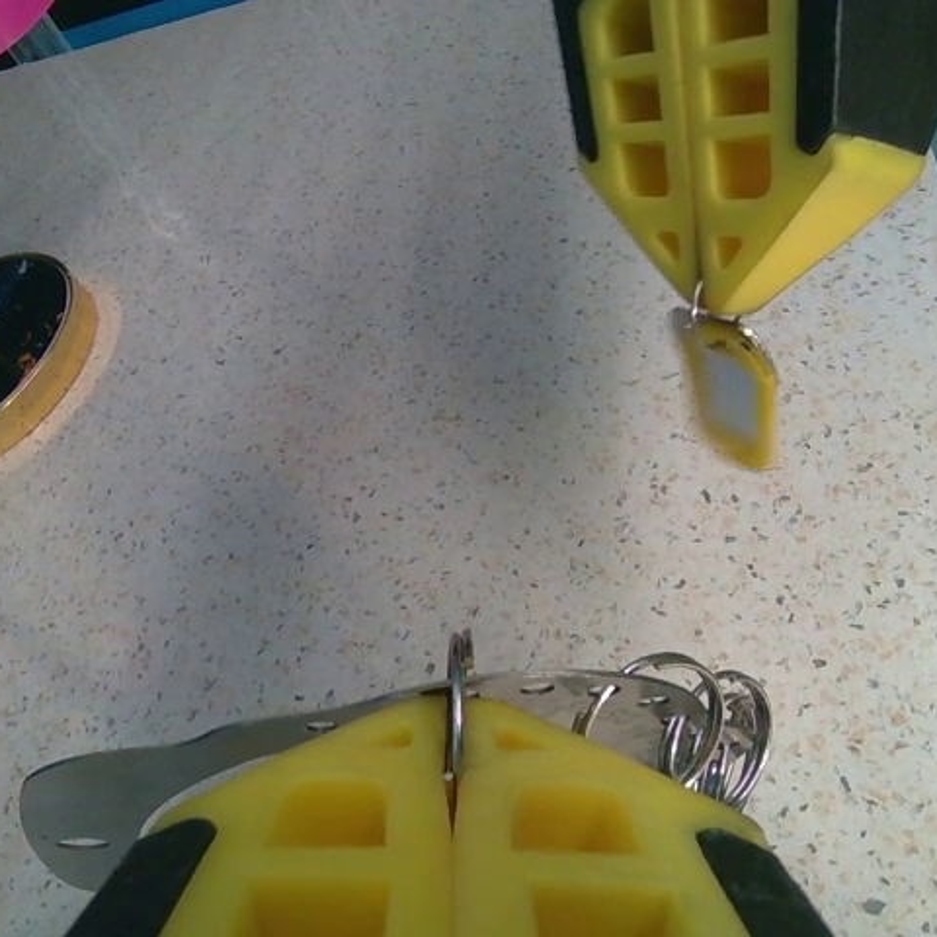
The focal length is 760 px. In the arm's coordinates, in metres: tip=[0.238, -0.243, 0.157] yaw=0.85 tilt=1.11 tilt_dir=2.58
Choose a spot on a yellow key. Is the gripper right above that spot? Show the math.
Yellow key: pixel (733, 393)
Spot straight below the gripper: (615, 887)
Error right in the image ≈ 0.046 m
Error up in the image ≈ 0.071 m
Image right, in the arm's axes = (cos(yaw), sin(yaw)) = (cos(0.85), sin(0.85)) = (0.660, 0.751)
Image up, in the arm's axes = (-sin(yaw), cos(yaw)) = (-0.751, 0.660)
Move = error right × image right + error up × image up = 0.046 × (0.660, 0.751) + 0.071 × (-0.751, 0.660) = (-0.023, 0.081) m
Goal = tip + move = (0.238, -0.243) + (-0.023, 0.081) = (0.215, -0.162) m
Distance to move = √((-0.023)² + 0.081²) = 0.084 m
Lined up (within 0.02 m)? 0.084 ≥ 0.02, so no
